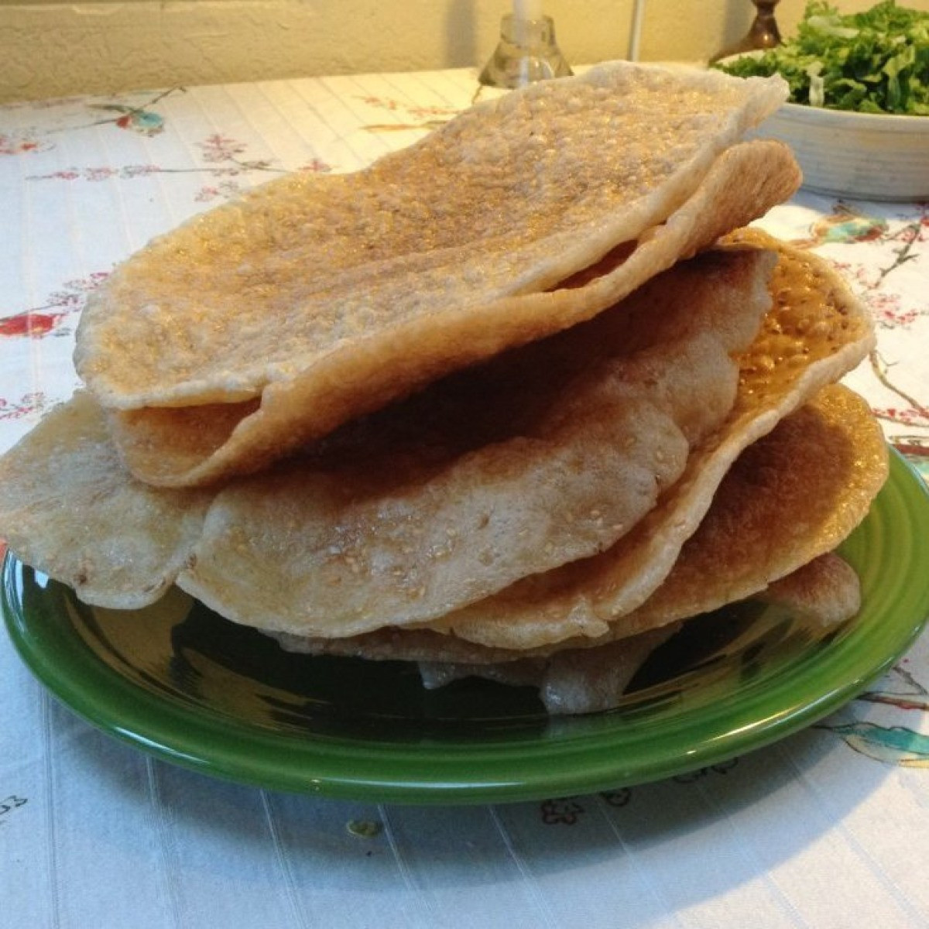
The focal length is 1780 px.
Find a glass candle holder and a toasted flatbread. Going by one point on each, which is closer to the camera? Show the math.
Glass candle holder: pixel (524, 54), depth ≈ 110.8 cm
Toasted flatbread: pixel (415, 264), depth ≈ 55.4 cm
Compare the depths: 55.4 < 110.8
Closer to the camera: toasted flatbread
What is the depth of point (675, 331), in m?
0.54
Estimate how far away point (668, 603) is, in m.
0.52
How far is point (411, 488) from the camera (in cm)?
52.1
